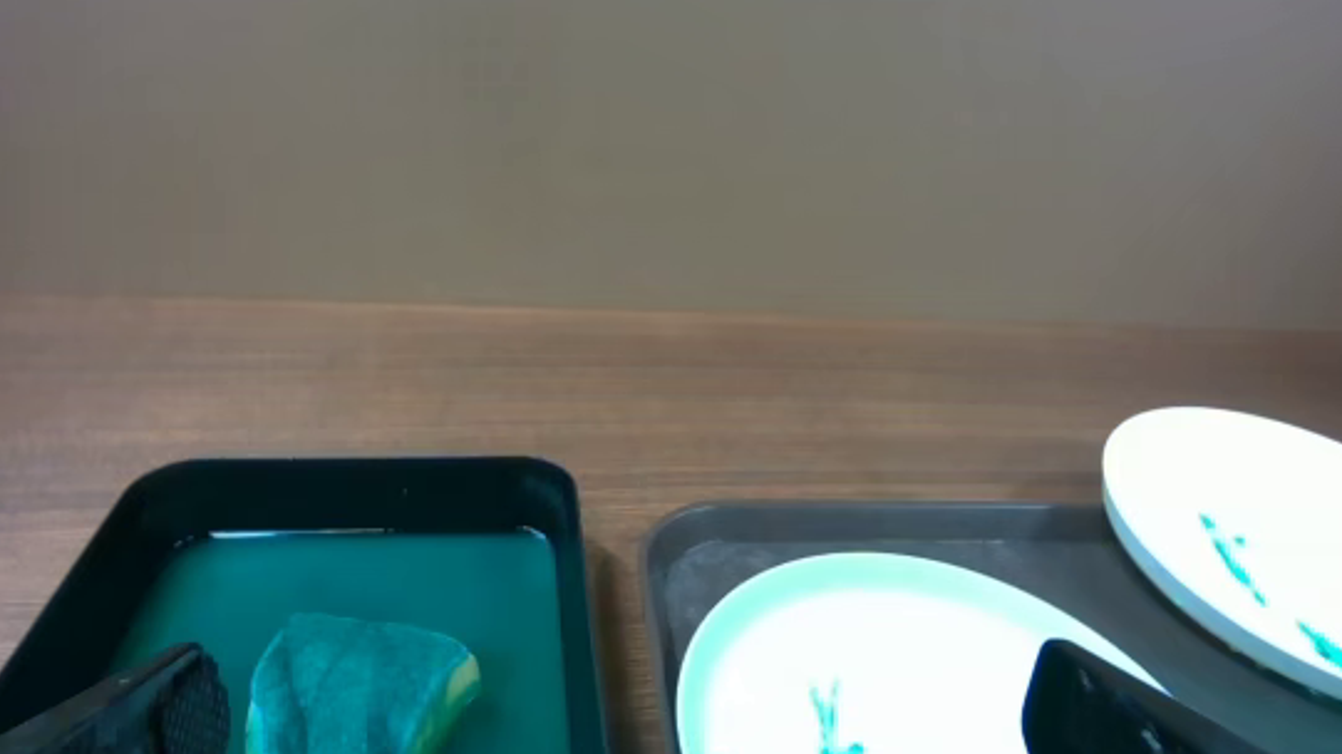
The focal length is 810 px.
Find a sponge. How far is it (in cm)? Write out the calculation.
Location: (363, 685)
Opposite edges: (249, 730), (447, 730)
Apparent size = 447 - 249 = 198 px
Real size ≈ 6.1 cm
Distance = focal length × real size / apparent size = 810 × 6.1 / 198 = 25.0 cm
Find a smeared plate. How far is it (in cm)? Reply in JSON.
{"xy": [864, 651], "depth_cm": 32.7}
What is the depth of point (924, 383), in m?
0.557
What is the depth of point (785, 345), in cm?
59.2
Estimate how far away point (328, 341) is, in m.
0.545
